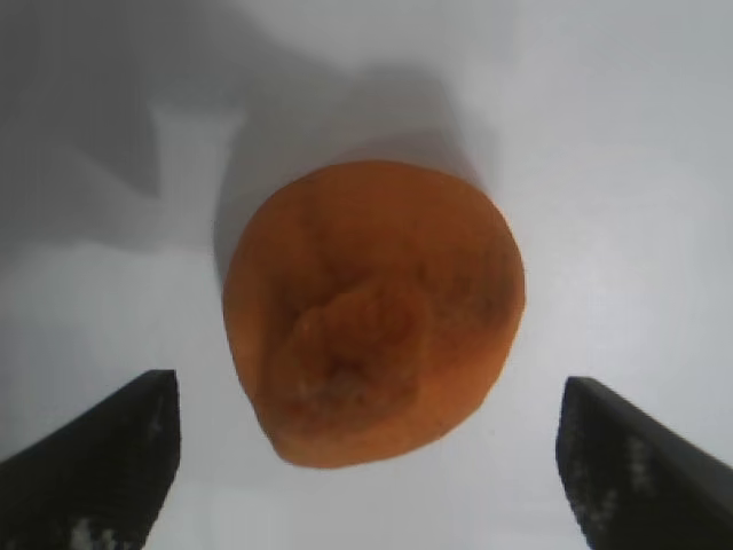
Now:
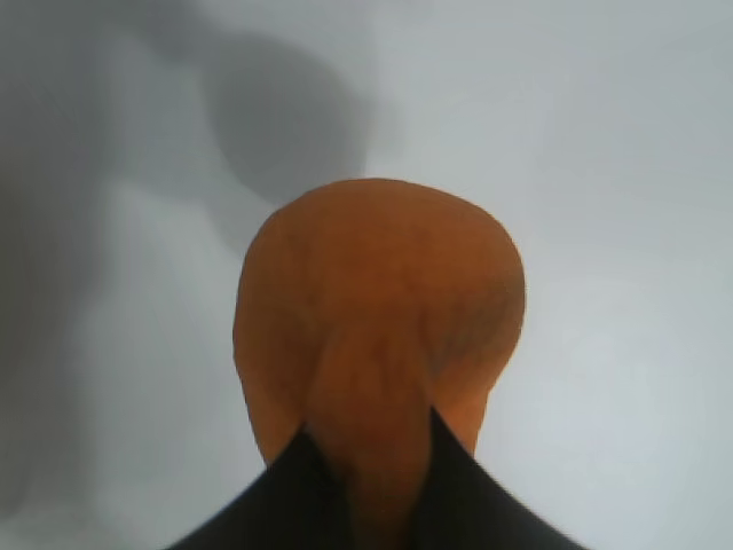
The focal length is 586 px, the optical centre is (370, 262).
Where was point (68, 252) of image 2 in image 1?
out of view
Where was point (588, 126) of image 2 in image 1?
out of view
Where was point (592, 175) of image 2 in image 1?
out of view
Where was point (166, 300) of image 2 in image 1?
out of view
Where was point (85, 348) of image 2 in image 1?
out of view
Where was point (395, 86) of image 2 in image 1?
out of view
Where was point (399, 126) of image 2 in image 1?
out of view
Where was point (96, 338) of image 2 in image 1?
out of view
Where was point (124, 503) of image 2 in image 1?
out of view
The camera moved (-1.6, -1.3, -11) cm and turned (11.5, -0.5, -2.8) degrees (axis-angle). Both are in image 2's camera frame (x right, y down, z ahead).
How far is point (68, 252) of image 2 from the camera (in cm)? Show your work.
In image 1: out of view, so can't triangulate
Depth ≈ 30.3 cm
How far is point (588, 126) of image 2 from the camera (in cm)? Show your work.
In image 1: out of view, so can't triangulate
Depth ≈ 27.4 cm
